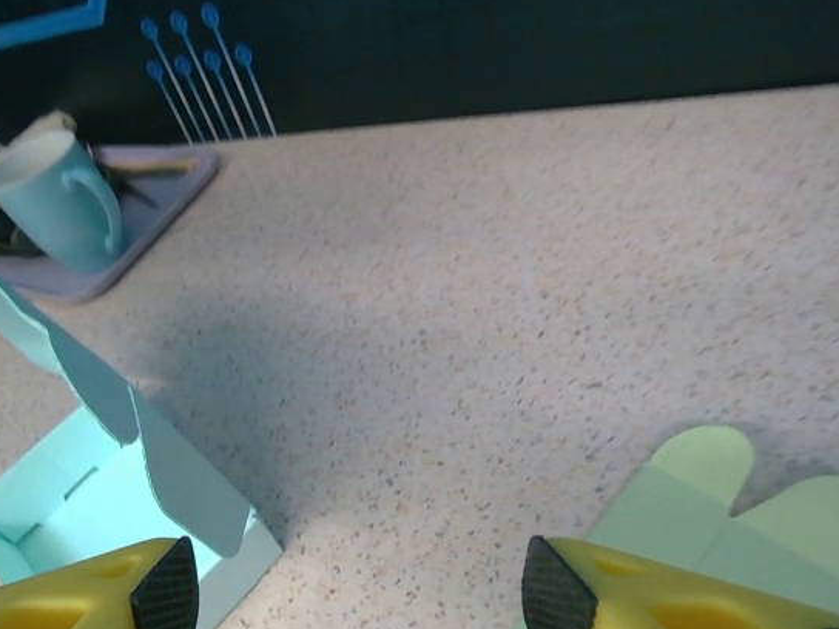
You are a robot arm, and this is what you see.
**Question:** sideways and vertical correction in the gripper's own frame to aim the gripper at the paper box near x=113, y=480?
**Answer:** Move 15.0 centimetres to the left and 16.9 centimetres down.

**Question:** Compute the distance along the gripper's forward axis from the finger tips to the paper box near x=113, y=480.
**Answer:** Close to 22.9 centimetres.

